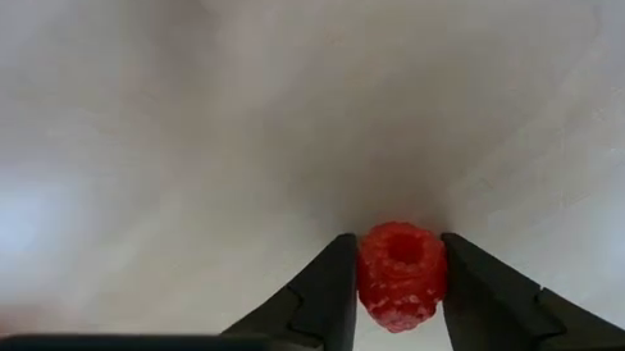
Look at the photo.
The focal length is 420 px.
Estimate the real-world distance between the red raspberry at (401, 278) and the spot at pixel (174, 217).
It's about 6.5 centimetres.
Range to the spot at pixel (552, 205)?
The camera is 10.3 centimetres from the spot at pixel (552, 205).
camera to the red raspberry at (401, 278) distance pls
Around 8.6 centimetres.
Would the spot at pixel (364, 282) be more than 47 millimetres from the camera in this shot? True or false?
True.
